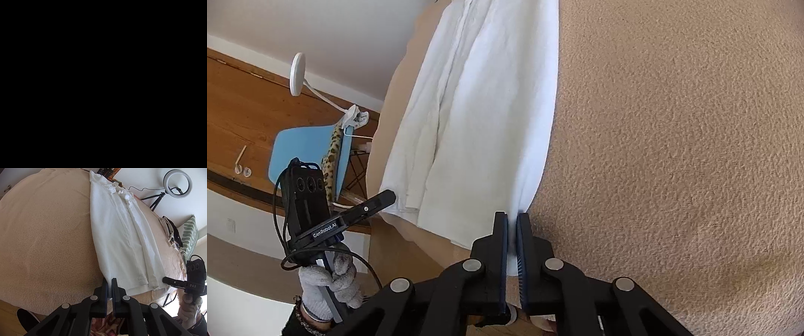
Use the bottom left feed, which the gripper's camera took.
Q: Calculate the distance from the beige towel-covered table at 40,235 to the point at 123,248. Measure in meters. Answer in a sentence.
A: The beige towel-covered table at 40,235 and the point at 123,248 sit about 0.155 m from each other.
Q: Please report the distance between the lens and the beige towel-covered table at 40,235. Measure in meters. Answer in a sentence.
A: The range from the camera to the beige towel-covered table at 40,235 is 0.114 m.
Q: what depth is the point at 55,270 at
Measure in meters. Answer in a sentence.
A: From where the picture was taken, the point at 55,270 is about 0.107 m away.
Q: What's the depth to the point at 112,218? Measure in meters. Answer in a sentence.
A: The camera sees the point at 112,218 at a depth of 0.213 m.
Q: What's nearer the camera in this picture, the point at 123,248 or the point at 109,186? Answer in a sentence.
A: Between the point at 123,248 and the point at 109,186, the one closer to the camera is the point at 123,248.
